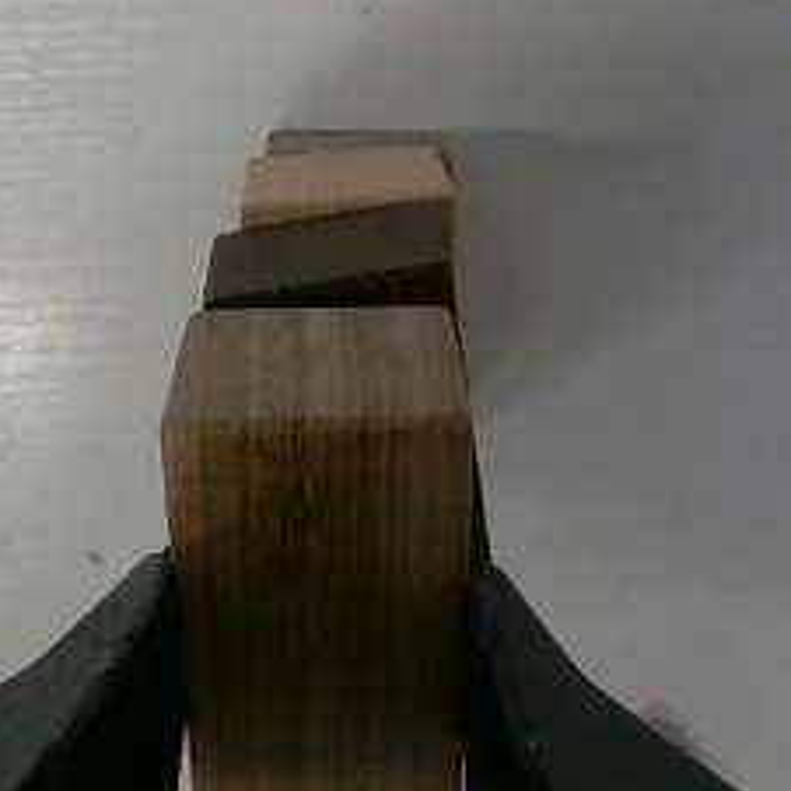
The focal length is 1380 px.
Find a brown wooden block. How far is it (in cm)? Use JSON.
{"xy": [288, 187], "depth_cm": 19.2}
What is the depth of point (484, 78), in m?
0.226
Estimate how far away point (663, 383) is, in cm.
24.9
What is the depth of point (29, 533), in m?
0.255
